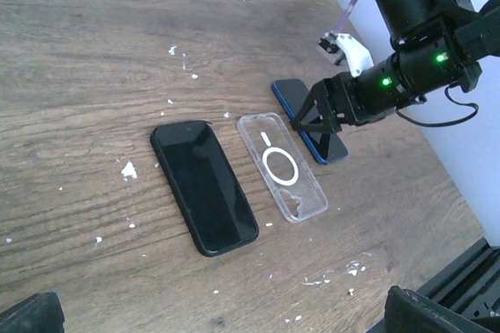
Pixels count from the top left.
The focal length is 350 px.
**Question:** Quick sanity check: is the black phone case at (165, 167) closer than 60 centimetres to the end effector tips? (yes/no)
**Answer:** yes

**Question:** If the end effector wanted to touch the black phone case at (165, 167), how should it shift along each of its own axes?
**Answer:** left: 5.8 centimetres, down: 6.3 centimetres and forward: 26.4 centimetres

